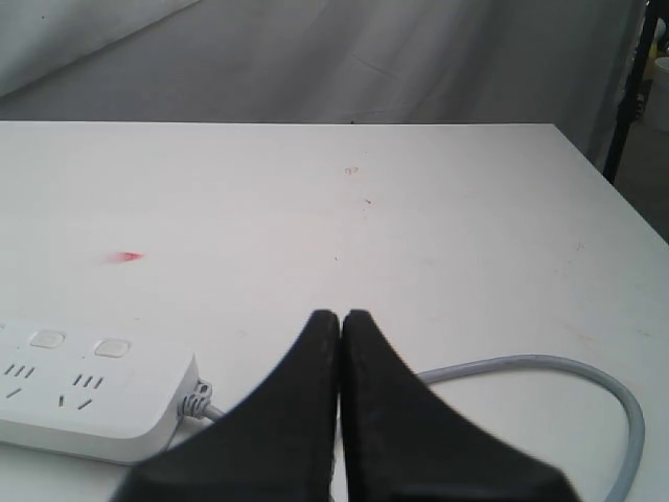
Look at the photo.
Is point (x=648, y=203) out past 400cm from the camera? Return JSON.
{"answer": false}

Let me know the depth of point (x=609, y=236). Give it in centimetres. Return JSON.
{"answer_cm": 47.7}

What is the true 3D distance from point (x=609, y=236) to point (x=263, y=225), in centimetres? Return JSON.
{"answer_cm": 31.9}

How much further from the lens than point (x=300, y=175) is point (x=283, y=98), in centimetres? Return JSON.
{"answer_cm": 39.0}

